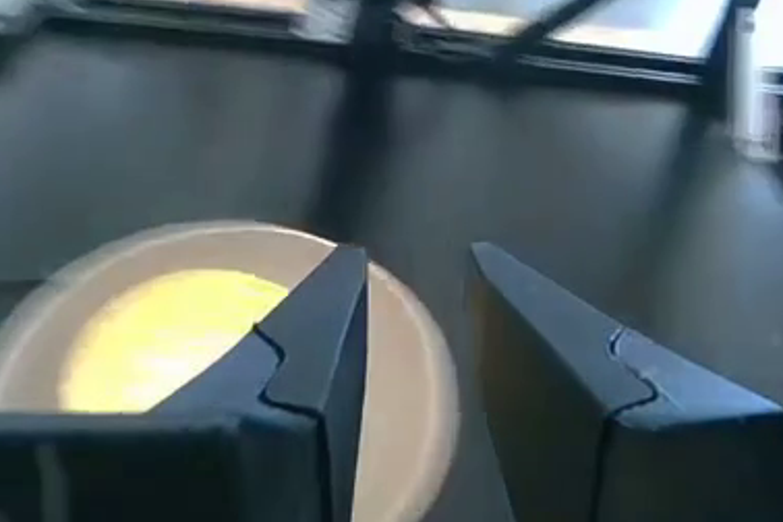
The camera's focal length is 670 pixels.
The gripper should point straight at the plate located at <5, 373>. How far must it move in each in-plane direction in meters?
left 0.173, down 0.140
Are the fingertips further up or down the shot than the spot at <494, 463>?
up
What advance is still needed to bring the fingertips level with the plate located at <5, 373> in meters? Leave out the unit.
0.156
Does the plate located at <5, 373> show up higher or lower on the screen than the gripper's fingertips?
lower
